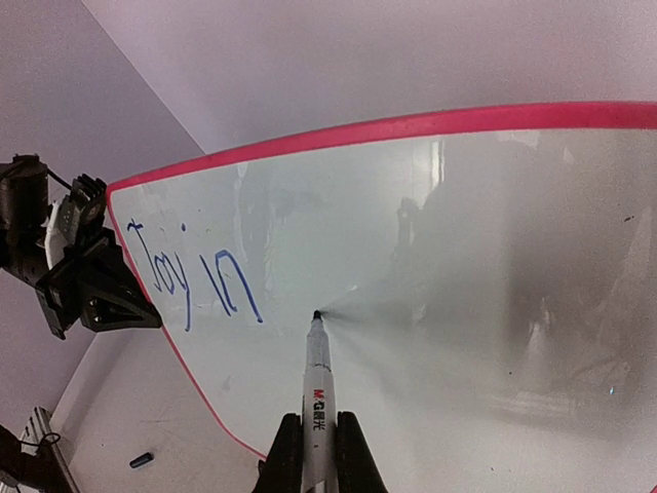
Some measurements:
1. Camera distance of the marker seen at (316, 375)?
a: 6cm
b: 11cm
b
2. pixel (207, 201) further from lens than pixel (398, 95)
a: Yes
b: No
b
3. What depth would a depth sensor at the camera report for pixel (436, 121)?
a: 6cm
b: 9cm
b
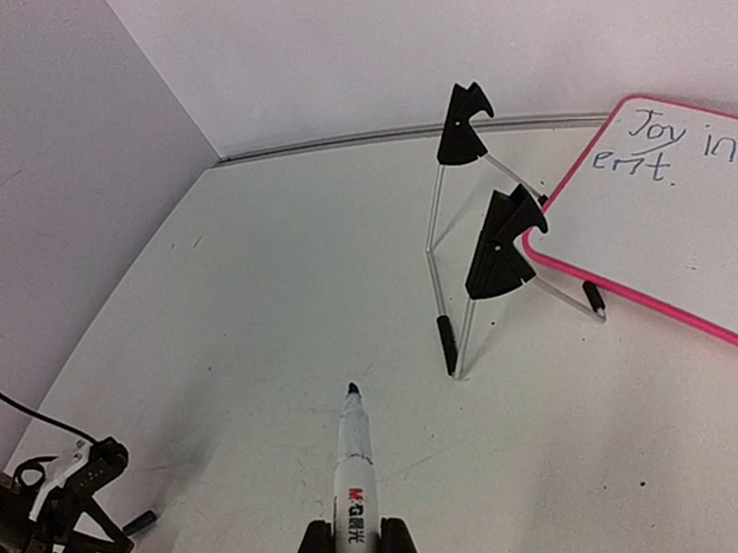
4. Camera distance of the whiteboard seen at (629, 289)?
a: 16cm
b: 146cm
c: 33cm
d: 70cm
c
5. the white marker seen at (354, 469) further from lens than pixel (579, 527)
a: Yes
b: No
b
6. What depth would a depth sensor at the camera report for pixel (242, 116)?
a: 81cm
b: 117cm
a
